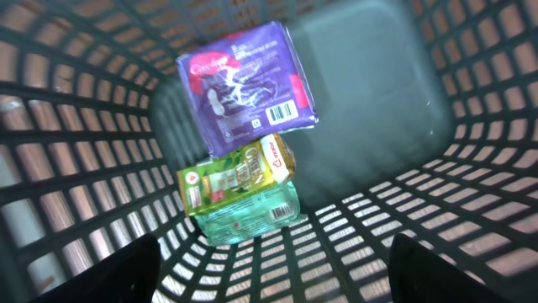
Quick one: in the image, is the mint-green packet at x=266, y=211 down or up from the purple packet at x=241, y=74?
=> down
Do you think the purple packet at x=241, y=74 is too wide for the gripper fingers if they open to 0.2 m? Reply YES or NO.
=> NO
